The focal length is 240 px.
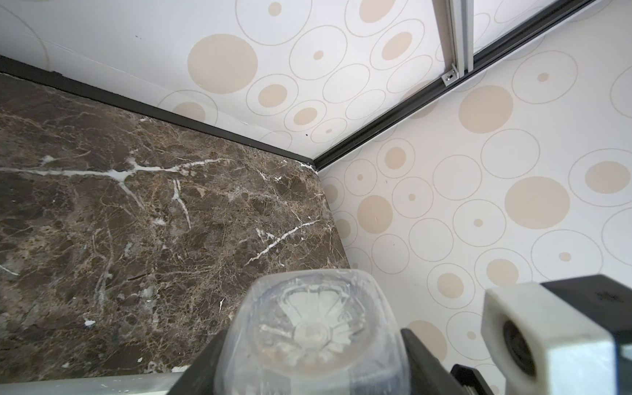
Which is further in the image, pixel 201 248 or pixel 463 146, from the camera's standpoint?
pixel 463 146

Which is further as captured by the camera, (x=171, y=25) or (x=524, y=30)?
(x=524, y=30)

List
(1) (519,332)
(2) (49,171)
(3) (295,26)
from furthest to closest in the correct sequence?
(3) (295,26) > (2) (49,171) > (1) (519,332)

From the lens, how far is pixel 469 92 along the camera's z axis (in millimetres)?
593

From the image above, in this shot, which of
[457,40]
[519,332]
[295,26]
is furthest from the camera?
[457,40]

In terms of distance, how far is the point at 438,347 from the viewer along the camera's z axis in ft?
1.986

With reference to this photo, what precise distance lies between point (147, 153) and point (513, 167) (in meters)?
0.697

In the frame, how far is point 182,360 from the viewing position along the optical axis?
26.2 centimetres

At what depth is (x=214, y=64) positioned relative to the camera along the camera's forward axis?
0.373m

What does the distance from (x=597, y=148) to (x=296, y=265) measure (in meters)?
0.622

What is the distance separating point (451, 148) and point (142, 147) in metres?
0.634

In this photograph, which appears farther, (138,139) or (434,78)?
(434,78)

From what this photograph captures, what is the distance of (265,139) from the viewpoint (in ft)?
1.909

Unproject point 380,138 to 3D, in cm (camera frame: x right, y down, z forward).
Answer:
(18.3, -15.7, 70.2)

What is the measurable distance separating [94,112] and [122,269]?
18.2cm

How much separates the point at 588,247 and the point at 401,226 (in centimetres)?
35.2

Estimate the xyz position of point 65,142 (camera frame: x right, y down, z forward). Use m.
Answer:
(-0.265, -0.054, 0.257)

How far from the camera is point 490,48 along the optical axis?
0.553 metres

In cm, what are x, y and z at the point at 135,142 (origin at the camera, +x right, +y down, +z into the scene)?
(-23.6, -6.7, 31.9)

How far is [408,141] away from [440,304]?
0.398m

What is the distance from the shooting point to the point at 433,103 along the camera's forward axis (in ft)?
2.079

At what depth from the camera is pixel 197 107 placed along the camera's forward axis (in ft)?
1.411

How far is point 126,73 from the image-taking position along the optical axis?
333 millimetres
